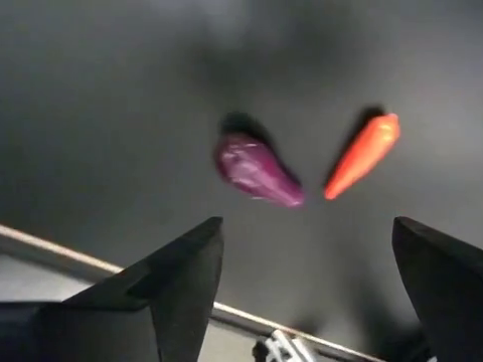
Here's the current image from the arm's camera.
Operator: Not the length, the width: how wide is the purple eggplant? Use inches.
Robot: 0.9 in
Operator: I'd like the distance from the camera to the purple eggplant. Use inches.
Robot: 6.1 in
